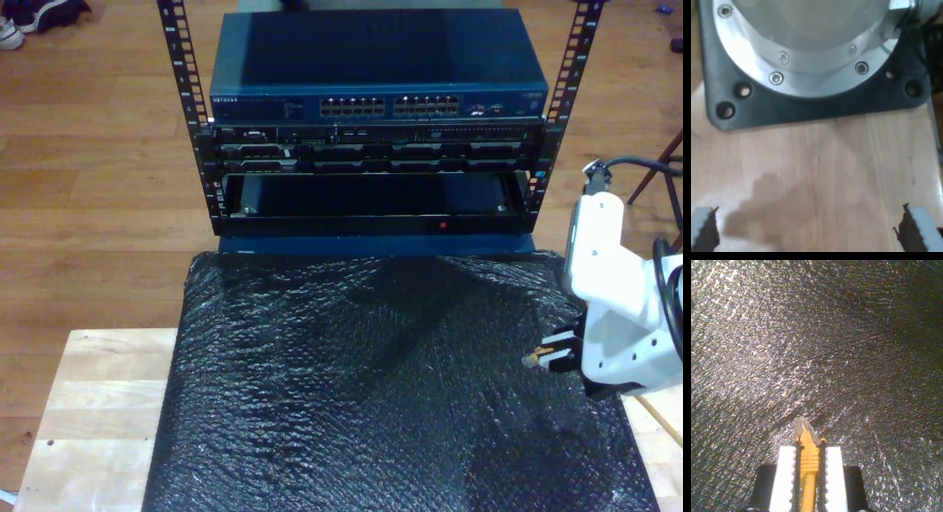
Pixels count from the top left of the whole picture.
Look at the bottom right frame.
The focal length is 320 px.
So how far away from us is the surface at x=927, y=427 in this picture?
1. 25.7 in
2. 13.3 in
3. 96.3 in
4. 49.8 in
2

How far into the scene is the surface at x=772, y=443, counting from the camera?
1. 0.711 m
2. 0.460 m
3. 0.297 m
3

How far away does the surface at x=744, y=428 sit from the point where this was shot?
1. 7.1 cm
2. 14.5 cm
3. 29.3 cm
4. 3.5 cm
3

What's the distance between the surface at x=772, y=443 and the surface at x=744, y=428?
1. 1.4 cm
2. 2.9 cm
2

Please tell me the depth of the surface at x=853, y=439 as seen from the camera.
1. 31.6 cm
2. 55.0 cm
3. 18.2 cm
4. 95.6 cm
1

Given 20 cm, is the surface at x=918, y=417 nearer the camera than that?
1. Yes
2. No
2

